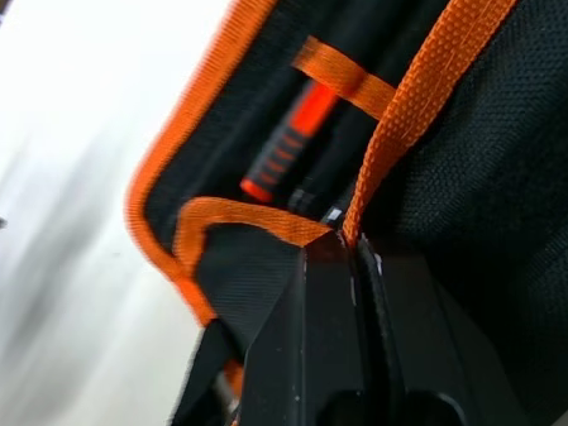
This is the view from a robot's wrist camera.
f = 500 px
Q1. How far into the scene is the surface at column 439, row 202, counting from the camera in inches?
A1. 3.5 inches

Q2. Give me the direct distance from the surface at column 548, row 36 to the surface at column 453, row 111. Answer in inches.
A2. 0.8 inches

Q3. the surface at column 548, row 36 further than 6.9 inches from cam
A3. no

Q4. The surface at column 439, row 202 from the surface at column 395, row 157, distance in inches?
A4. 0.5 inches

